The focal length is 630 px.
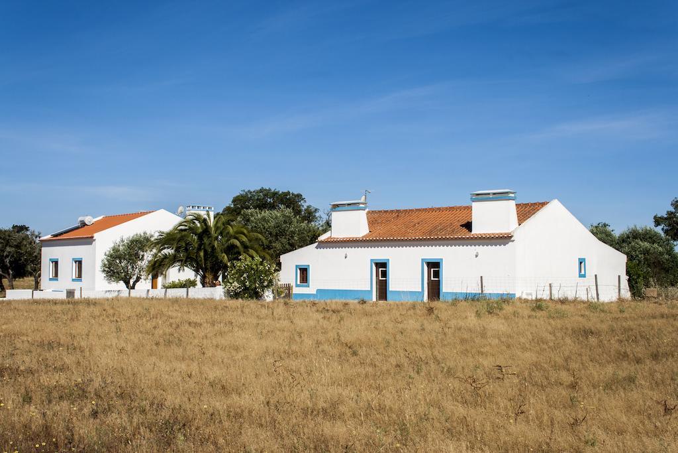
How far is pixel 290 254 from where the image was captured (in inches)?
1394

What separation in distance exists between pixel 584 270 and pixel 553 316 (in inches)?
631

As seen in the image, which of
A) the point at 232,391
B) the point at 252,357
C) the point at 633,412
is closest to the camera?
the point at 633,412

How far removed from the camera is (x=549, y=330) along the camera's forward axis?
15.6 meters

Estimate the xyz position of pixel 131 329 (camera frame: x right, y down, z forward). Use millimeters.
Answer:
(-5664, 2800, 17250)

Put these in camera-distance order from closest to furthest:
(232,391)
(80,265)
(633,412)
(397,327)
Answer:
(633,412) < (232,391) < (397,327) < (80,265)

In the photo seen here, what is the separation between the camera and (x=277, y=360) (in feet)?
41.1

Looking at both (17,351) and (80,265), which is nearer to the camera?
(17,351)

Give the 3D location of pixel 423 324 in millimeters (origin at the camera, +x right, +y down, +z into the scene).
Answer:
(2320, 2693, 17375)

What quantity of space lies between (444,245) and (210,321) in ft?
47.0

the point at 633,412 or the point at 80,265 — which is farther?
the point at 80,265

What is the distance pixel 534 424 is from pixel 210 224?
26.6 meters

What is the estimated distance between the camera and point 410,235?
31.4 metres

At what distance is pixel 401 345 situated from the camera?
46.6ft

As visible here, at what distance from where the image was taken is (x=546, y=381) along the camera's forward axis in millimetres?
10609

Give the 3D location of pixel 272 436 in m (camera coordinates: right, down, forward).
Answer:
(-0.81, 2.55, 7.72)

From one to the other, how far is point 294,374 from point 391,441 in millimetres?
4099

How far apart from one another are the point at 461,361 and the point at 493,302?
38.5 ft

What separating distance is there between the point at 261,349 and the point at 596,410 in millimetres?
7320

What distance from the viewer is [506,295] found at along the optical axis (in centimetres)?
2775

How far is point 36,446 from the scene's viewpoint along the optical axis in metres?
7.16

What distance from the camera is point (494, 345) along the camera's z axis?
13922 millimetres

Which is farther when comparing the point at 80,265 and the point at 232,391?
the point at 80,265
